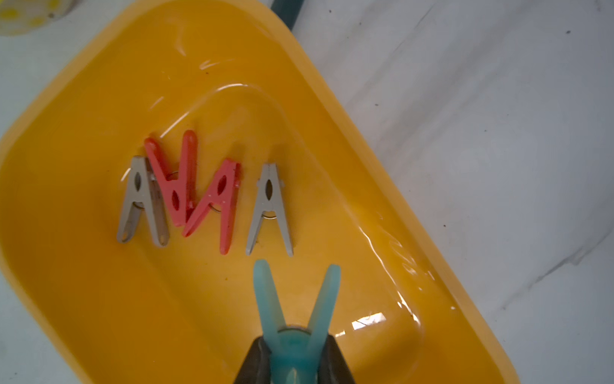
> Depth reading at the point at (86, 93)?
About 11.4 cm.
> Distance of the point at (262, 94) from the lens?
About 16.4 cm.
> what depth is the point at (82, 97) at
About 11.4 cm.
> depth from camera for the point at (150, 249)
About 17.3 cm.
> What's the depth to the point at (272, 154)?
About 16.7 cm.
